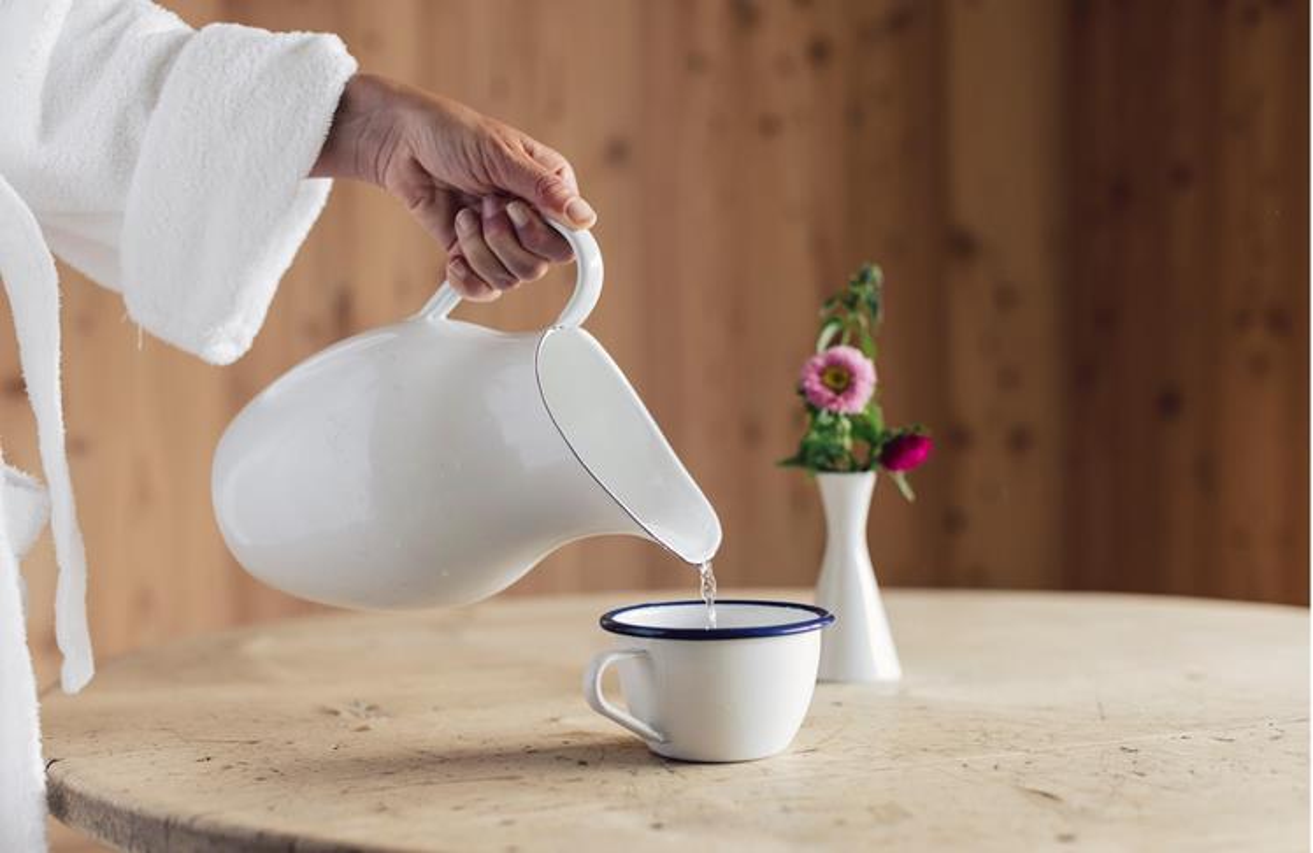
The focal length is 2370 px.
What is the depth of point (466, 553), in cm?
127.1
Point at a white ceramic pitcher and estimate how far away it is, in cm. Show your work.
Pixel: (448, 460)
Endpoints: (213, 492), (659, 432)
Apparent span = √((659 − 213)² + (492 − 432)²) = 450 px
Real span ≈ 24.2 cm
Distance from the camera = focal length × real span / apparent span = 2370 × 24.2 / 450 = 127.5 cm
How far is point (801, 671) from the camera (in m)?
1.244
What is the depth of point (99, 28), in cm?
136.9
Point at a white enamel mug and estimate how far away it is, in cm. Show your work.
Pixel: (711, 676)
Endpoints: (583, 683), (815, 669)
Apparent span = √((815 − 583)² + (683 − 669)²) = 232 px
Real span ≈ 12.0 cm
Distance from the camera = focal length × real span / apparent span = 2370 × 12.0 / 232 = 122.6 cm
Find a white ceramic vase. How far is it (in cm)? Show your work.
Pixel: (852, 588)
Endpoints: (841, 474), (860, 681)
Apparent span = √((860 − 841)² + (681 − 474)²) = 208 px
Real span ≈ 13.1 cm
Distance from the camera = focal length × real span / apparent span = 2370 × 13.1 / 208 = 149.3 cm
